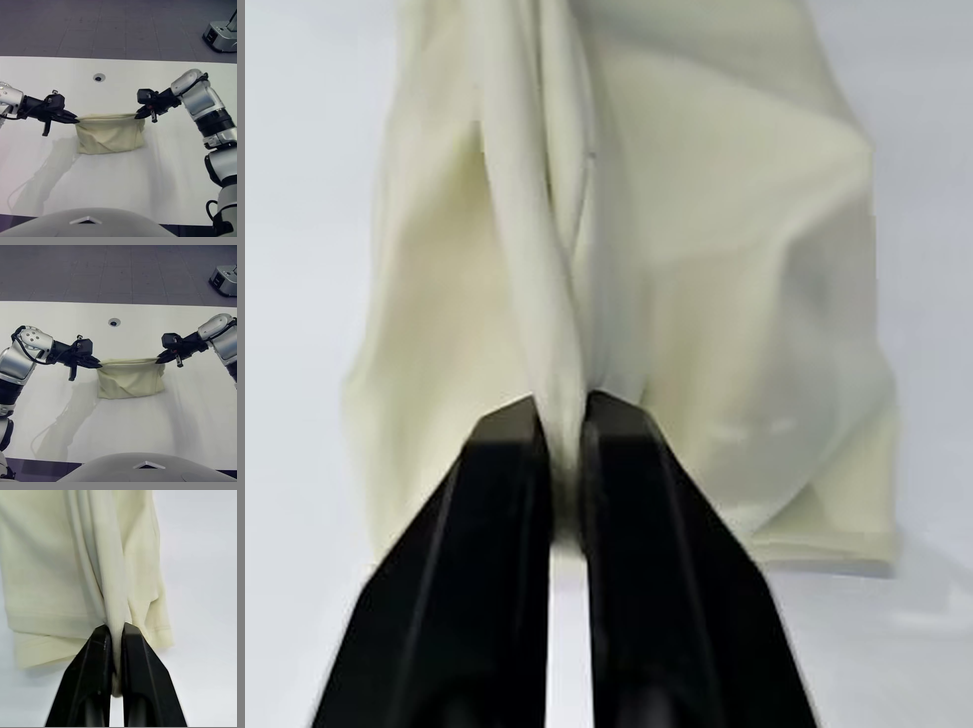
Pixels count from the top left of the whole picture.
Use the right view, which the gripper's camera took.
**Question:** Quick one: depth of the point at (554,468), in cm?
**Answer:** 7.7 cm

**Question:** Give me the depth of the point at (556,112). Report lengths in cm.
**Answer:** 10.3 cm

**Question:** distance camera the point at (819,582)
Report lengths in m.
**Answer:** 0.158 m

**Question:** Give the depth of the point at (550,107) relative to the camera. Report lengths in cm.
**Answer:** 10.4 cm

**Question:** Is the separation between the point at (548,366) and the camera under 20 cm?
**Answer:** yes

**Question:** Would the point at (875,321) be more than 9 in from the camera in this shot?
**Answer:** no

